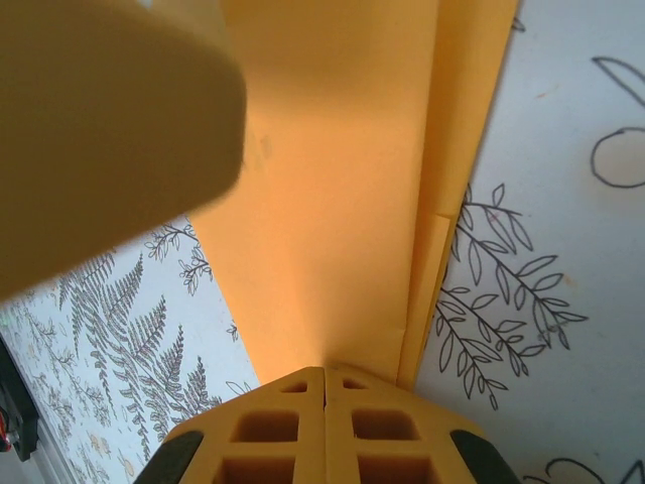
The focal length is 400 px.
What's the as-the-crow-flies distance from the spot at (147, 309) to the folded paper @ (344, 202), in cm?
Straight line: 10.5 cm.
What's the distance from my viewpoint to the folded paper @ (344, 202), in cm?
It's roughly 7.8 cm from the lens.
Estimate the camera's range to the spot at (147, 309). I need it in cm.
The spot at (147, 309) sits about 14.9 cm away.
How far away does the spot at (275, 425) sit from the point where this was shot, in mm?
About 73 mm.
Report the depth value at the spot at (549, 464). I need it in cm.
Roughly 6.6 cm.
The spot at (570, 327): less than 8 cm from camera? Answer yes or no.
yes
